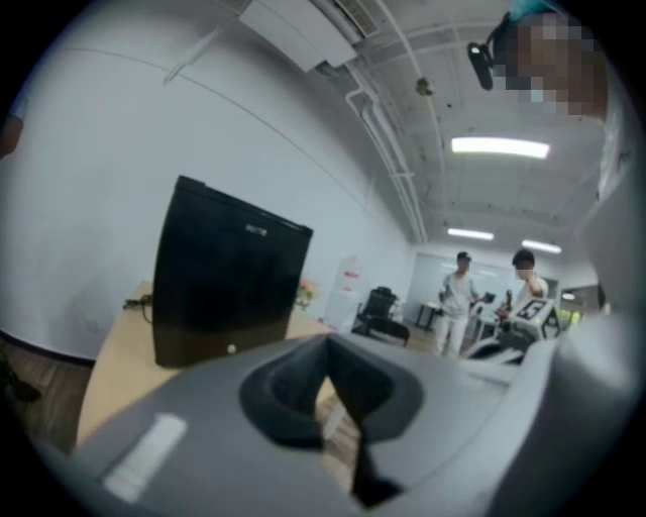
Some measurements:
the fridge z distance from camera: 0.33 m
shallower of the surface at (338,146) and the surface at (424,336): the surface at (338,146)
